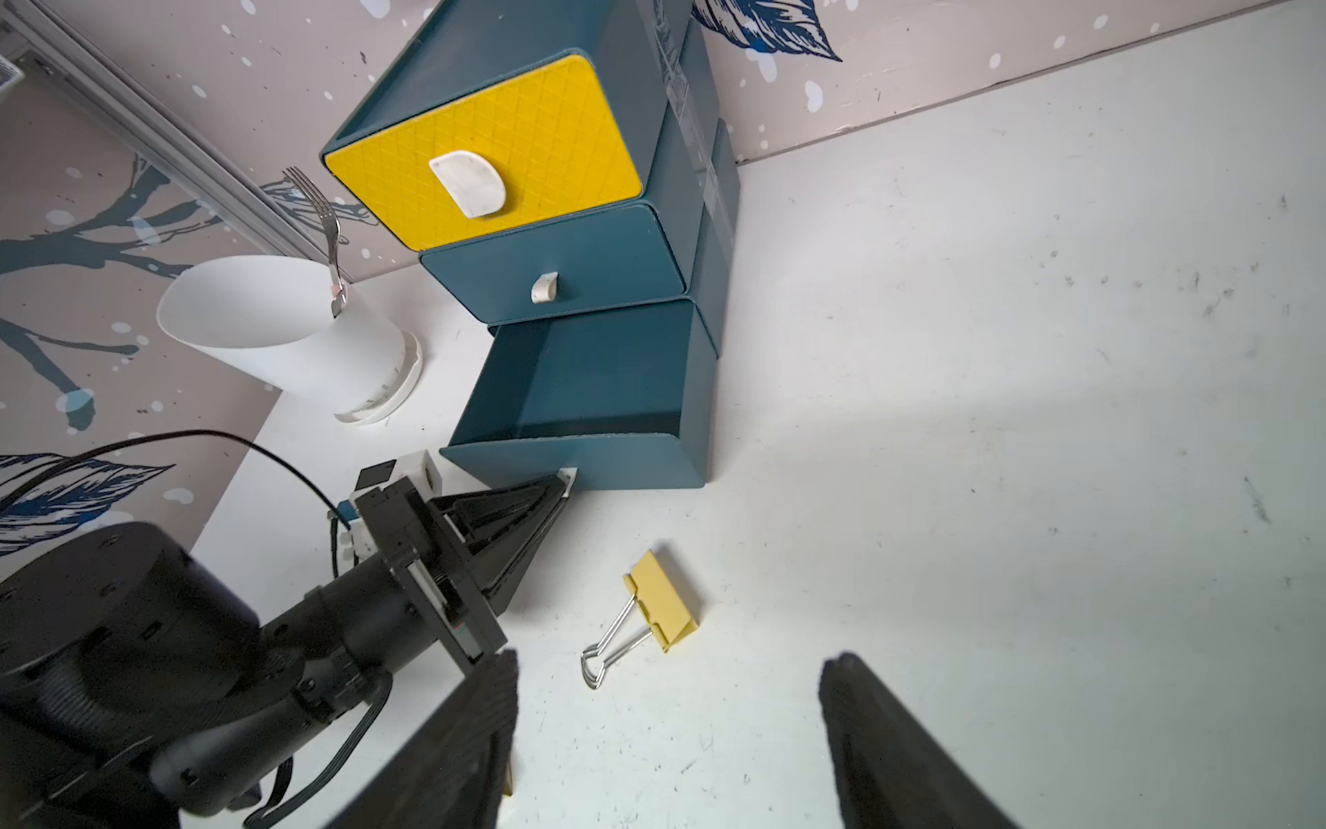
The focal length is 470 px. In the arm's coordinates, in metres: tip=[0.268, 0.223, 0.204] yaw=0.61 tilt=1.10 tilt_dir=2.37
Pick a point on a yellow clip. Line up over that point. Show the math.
Yellow clip: at (660, 602)
Where the gripper would land: (796, 722)
Offset right in the image ≈ -0.071 m
Offset up in the image ≈ 0.058 m
Image right, in the arm's axes = (cos(yaw), sin(yaw)) = (cos(0.61), sin(0.61)) = (0.820, 0.573)
Image up, in the arm's axes = (-sin(yaw), cos(yaw)) = (-0.573, 0.820)
Move = offset right × image right + offset up × image up = -0.071 × (0.820, 0.573) + 0.058 × (-0.573, 0.820) = (-0.091, 0.007) m
Goal = tip + move = (0.268, 0.223) + (-0.091, 0.007) = (0.177, 0.230) m
Distance to move = √((-0.091)² + 0.007²) = 0.091 m
Lined up to begin with (within 0.02 m)? 0.091 ≥ 0.02, so no
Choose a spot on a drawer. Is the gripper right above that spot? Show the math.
Drawer: at (522, 81)
Where the gripper would land: (796, 722)
Offset right in the image ≈ -0.063 m
Offset up in the image ≈ 0.232 m
Image right, in the arm's axes = (cos(yaw), sin(yaw)) = (cos(0.61), sin(0.61)) = (0.820, 0.573)
Image up, in the arm's axes = (-sin(yaw), cos(yaw)) = (-0.573, 0.820)
Move = offset right × image right + offset up × image up = -0.063 × (0.820, 0.573) + 0.232 × (-0.573, 0.820) = (-0.185, 0.154) m
Goal = tip + move = (0.268, 0.223) + (-0.185, 0.154) = (0.083, 0.377) m
Distance to move = √((-0.185)² + 0.154²) = 0.241 m
Lined up (within 0.02 m)? 0.241 ≥ 0.02, so no
